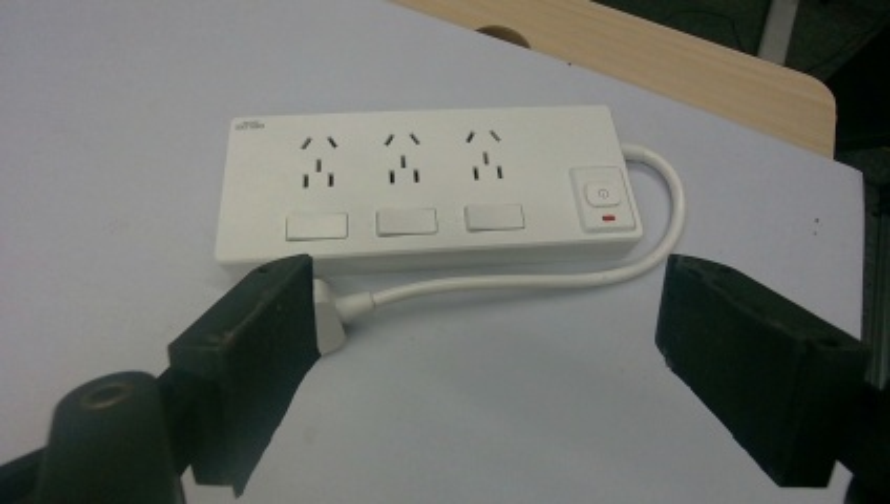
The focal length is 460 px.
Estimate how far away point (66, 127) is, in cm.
26.8
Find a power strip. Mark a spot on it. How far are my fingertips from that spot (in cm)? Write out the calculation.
Where the fingertips would meet: pixel (480, 278), depth: about 11.2 cm
Power strip: pixel (374, 192), depth: about 23.2 cm
Forward = object depth - fingertip depth = 23.2 - 11.2 = 12.0 cm
Right of the fingertips: about -4.4 cm
Down from the fingertips: about -3.7 cm
Total distance = sqrt(forward^2 + right^2 + down^2) = sqrt(12.0^2 + (-4.4)^2 + (-3.7)^2) = 13.3 cm
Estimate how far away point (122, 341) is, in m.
0.22
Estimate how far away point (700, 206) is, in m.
0.27
